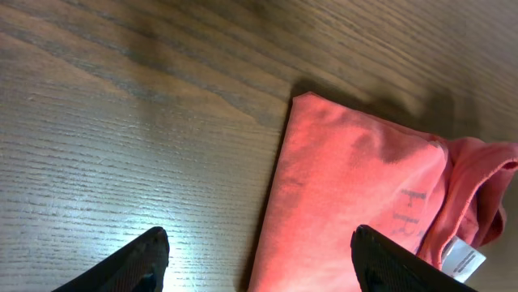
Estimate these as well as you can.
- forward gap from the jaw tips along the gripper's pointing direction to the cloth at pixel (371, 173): 10cm
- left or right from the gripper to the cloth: right
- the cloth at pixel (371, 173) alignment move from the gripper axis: 8cm to the right; 3cm down
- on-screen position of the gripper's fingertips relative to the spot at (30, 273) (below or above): above
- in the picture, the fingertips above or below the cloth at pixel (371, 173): below
